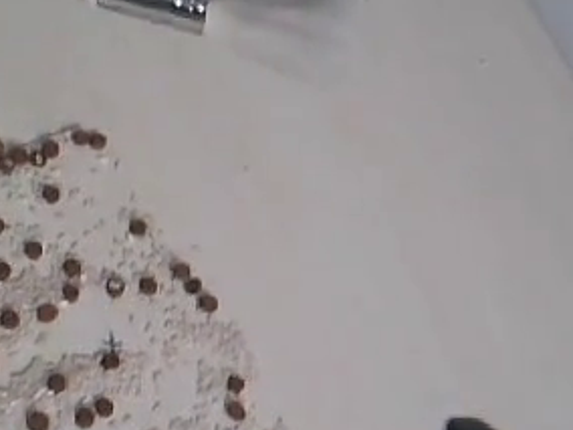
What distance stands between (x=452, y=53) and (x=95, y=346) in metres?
0.319

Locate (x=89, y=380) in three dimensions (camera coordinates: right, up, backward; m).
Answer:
(-0.079, -0.066, -0.392)

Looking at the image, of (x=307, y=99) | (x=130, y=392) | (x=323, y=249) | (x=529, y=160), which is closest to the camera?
(x=130, y=392)

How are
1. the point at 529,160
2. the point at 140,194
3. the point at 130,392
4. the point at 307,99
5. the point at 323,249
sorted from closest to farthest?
the point at 130,392
the point at 140,194
the point at 323,249
the point at 307,99
the point at 529,160

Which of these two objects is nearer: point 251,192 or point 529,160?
point 251,192

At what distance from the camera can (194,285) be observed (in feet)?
1.440

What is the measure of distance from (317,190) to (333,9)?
132 millimetres

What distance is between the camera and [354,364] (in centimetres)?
46.5

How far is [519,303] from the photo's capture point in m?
0.542

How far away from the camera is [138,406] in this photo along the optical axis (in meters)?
0.398

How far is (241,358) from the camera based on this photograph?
1.424ft

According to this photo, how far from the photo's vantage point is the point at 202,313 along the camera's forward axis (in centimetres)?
43.5

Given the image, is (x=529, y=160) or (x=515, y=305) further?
(x=529, y=160)

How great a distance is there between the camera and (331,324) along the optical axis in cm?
47.0

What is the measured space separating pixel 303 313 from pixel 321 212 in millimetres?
60

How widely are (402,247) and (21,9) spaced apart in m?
0.224

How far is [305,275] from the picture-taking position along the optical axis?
0.475 meters

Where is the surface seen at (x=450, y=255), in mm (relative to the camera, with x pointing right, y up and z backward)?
(86, -21, -533)

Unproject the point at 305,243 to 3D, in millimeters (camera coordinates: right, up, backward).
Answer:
(9, -14, -485)

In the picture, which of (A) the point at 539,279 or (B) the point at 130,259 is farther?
(A) the point at 539,279

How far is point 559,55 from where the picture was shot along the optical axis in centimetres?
67.4

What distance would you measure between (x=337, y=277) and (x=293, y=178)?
0.183 feet

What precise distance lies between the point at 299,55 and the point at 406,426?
209mm
